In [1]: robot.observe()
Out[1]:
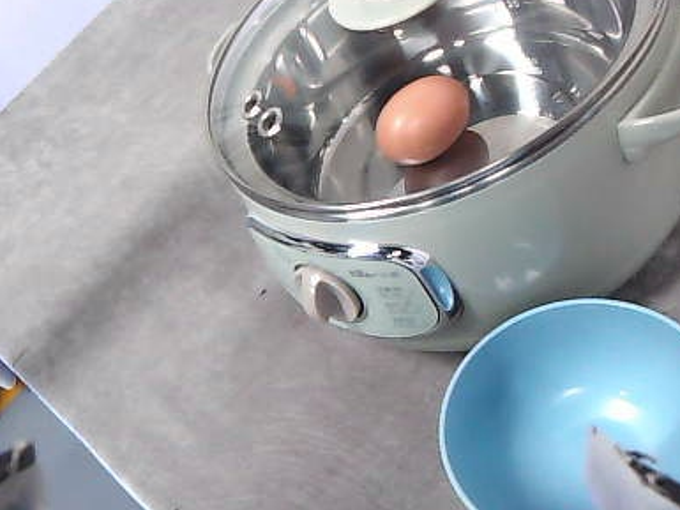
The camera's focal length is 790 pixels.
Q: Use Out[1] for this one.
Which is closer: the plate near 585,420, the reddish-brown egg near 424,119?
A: It looks like the plate is nearer.
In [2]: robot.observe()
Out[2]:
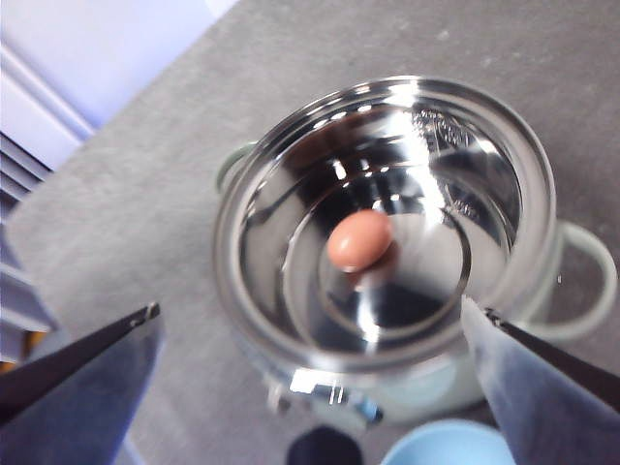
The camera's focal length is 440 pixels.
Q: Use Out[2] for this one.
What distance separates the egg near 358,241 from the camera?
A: Close to 34.3 cm.
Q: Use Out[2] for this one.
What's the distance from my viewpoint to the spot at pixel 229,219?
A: 33.9 cm, roughly.
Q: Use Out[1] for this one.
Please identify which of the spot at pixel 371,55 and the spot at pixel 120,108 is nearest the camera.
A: The spot at pixel 371,55, it seems.
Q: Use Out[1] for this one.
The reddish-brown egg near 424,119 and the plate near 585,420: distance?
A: It comes to 18.4 cm.
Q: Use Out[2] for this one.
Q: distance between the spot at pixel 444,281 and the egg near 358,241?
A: Roughly 7.5 cm in a straight line.
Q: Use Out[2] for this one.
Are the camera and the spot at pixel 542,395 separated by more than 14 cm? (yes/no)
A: No.
